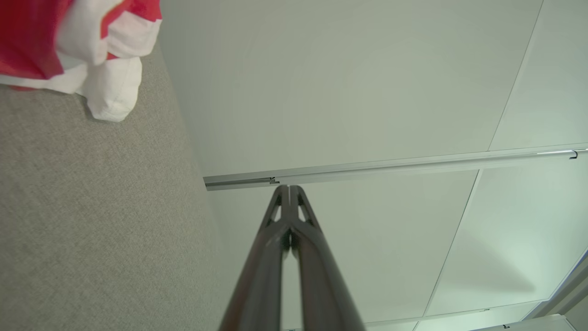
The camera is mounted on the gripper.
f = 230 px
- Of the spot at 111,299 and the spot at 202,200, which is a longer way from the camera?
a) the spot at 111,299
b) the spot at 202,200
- b) the spot at 202,200
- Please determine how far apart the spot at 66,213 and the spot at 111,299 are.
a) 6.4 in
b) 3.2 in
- b) 3.2 in
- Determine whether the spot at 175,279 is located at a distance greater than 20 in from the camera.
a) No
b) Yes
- a) No
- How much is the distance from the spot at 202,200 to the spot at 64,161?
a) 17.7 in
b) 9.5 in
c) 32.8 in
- b) 9.5 in
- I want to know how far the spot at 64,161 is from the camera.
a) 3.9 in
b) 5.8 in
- b) 5.8 in
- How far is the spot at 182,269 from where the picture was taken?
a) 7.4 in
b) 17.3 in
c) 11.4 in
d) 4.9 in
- c) 11.4 in
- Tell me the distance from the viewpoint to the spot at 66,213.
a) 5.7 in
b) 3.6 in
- a) 5.7 in
